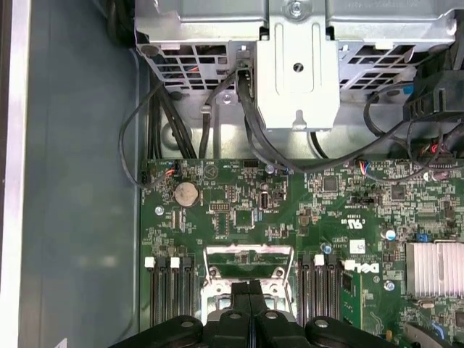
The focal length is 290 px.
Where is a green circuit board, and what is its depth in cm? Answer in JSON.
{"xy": [334, 212], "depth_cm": 24.4}
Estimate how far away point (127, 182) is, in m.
0.224
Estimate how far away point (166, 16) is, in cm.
17.2
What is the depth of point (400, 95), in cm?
26.1
